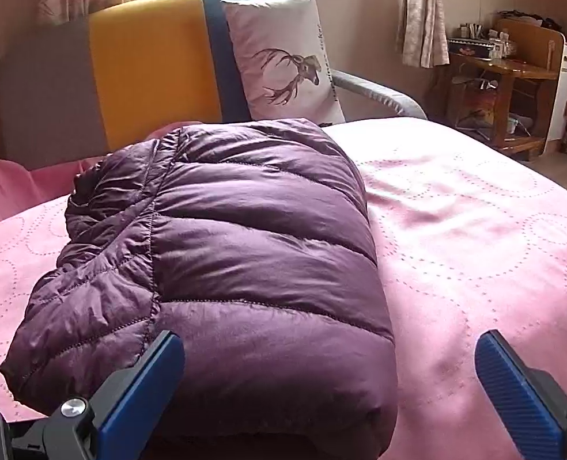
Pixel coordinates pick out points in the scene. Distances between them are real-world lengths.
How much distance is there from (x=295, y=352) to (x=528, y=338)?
0.672 feet

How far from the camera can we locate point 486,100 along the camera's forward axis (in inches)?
63.58

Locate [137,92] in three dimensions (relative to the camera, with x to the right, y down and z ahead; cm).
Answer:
(-48.0, -43.8, 102.4)

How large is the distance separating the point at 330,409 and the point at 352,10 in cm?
176.4

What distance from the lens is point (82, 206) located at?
292mm

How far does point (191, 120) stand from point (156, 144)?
0.895 m

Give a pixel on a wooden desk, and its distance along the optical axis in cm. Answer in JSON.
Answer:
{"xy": [507, 81], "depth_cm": 143.7}

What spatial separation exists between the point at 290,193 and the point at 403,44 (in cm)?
175.2

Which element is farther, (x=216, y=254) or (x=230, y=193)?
(x=230, y=193)

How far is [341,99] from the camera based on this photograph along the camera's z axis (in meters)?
1.303

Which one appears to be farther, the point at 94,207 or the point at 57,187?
the point at 57,187

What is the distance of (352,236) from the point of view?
22.7 centimetres

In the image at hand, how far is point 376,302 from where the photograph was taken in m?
0.192

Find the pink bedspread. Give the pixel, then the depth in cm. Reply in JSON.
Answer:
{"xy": [500, 254], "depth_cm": 31.3}

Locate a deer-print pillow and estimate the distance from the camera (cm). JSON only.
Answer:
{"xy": [287, 64], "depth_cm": 107.1}

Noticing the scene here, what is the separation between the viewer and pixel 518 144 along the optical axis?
161.9 centimetres

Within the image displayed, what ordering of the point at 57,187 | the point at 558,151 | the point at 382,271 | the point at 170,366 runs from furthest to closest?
the point at 558,151 → the point at 57,187 → the point at 382,271 → the point at 170,366

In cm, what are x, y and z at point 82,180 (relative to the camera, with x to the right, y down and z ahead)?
(-19.7, -4.8, 30.5)

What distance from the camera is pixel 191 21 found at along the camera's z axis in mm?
1019

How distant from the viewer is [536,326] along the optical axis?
9.03 inches
